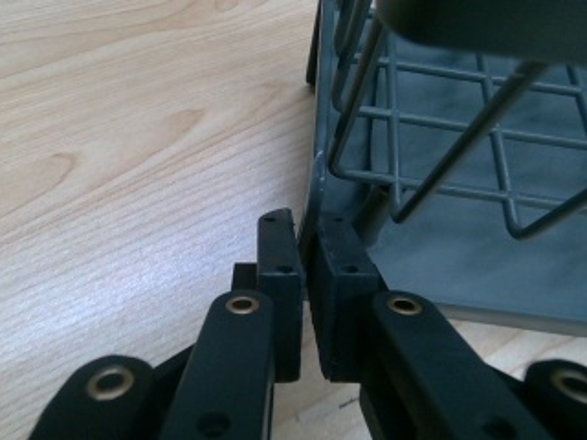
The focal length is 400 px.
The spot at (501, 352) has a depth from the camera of one hundred fifteen millimetres.
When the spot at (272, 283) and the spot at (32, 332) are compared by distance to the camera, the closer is the spot at (272, 283).
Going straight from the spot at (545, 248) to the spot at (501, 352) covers forty-seven millimetres.
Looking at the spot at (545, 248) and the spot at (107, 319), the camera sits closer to the spot at (107, 319).
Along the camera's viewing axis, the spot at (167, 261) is one hundred twenty-five millimetres out.
